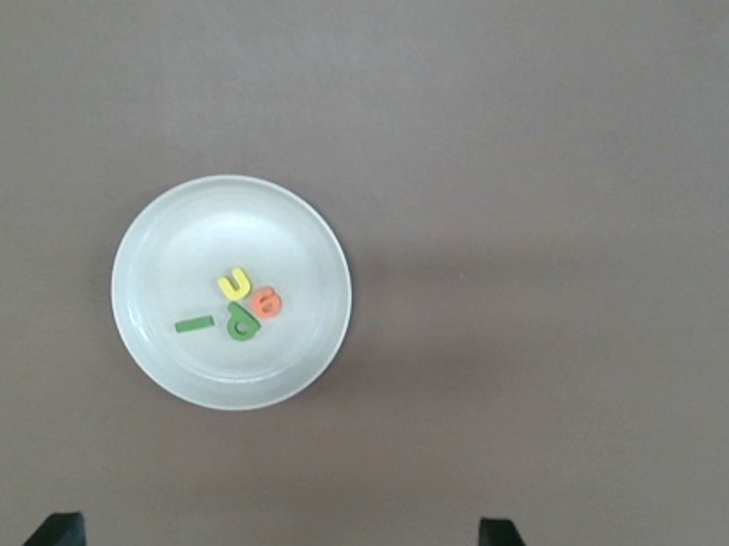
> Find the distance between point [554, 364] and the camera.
Approx. 59.4 centimeters
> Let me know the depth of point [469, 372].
Approx. 59.2 centimeters
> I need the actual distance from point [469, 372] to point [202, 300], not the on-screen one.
Approx. 24.2 centimeters
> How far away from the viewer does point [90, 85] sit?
Approx. 53.4 centimeters
